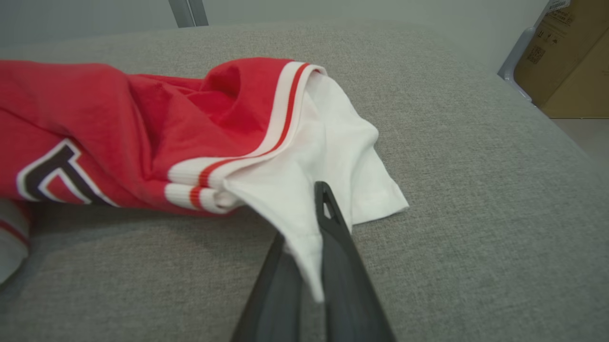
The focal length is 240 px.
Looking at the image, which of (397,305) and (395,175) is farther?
(395,175)

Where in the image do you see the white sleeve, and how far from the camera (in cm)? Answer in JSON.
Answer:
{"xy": [333, 143], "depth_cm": 13.3}

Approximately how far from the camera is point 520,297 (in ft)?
0.35

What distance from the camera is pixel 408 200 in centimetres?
13.4

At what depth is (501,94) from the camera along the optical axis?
211 mm

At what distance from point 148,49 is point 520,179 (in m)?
0.34

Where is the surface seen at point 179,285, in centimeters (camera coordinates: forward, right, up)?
(10.3, -5.6, -5.2)

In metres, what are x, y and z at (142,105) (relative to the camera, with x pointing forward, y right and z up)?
(0.111, -0.079, 0.031)

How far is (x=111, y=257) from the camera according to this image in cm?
10.9

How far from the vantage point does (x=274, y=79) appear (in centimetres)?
12.2

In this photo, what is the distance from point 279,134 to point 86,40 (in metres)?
0.31

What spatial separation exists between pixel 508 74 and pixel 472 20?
0.28 meters

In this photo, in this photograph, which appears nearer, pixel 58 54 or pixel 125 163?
pixel 125 163

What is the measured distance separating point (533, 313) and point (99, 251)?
208mm

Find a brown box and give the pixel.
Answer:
(566,61)

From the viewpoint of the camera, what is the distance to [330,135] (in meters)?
0.14

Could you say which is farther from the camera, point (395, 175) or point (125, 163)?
point (395, 175)

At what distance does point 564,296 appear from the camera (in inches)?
4.21

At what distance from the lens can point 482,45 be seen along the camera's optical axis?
2.282 feet
